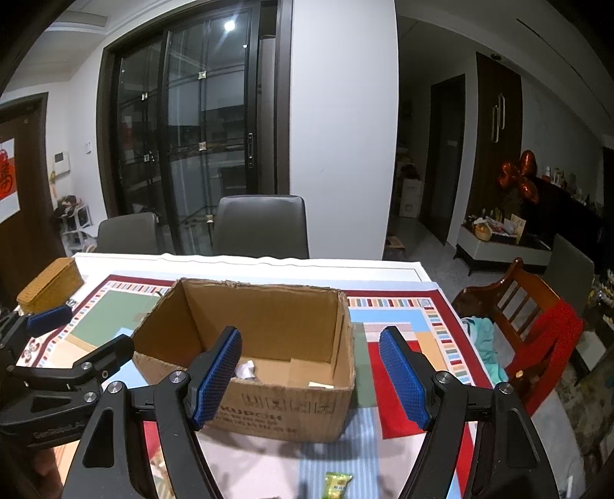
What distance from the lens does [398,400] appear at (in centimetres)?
29.4

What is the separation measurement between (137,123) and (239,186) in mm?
1038

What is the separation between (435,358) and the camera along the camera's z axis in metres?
0.357

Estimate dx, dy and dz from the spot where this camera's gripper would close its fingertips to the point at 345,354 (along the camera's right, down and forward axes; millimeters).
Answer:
(33, 51, 89)

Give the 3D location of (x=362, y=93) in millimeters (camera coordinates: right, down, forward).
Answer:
(280, -920, 1014)

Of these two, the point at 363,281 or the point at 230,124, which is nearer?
the point at 363,281

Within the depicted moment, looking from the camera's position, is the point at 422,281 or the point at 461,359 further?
the point at 422,281

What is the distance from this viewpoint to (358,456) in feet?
0.730

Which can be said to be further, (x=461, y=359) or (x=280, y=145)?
(x=280, y=145)

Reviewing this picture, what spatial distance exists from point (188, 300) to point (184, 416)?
0.295 meters

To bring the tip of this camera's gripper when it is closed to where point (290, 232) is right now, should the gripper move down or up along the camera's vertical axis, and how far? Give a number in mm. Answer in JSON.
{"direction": "up", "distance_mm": 159}

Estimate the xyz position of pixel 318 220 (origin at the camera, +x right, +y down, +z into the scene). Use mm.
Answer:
(48, -263, 1391)

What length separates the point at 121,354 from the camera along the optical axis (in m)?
0.106

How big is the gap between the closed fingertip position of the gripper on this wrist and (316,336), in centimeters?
21.3

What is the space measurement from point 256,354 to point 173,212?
1.569 metres

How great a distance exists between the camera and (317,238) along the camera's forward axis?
145.0 cm

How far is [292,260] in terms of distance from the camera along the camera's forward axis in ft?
2.185

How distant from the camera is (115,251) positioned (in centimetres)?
74.3

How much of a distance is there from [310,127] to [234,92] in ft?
1.816

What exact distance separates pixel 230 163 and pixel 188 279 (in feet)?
4.203

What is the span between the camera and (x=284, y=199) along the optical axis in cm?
89.5

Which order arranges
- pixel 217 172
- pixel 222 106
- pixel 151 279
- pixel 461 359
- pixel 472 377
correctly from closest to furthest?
pixel 472 377 → pixel 461 359 → pixel 151 279 → pixel 222 106 → pixel 217 172

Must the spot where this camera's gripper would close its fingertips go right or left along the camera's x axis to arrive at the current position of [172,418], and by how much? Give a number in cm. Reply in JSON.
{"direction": "left", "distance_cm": 4.6}

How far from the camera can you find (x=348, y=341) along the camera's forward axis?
22.1 cm

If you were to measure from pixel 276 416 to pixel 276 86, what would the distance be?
1.427m

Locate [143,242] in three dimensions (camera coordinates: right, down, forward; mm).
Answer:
(-655, -87, 761)

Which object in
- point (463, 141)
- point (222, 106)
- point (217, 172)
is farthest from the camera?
point (463, 141)
